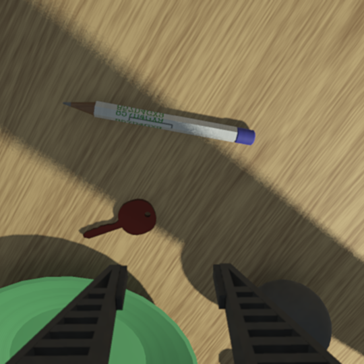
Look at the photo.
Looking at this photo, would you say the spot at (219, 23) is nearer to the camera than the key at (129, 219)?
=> Yes
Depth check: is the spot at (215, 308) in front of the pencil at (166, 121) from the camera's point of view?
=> No
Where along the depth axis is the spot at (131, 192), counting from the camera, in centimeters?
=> 24.8
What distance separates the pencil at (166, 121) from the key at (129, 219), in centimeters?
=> 7.1
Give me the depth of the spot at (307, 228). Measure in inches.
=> 10.4
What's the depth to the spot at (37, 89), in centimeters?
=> 22.3
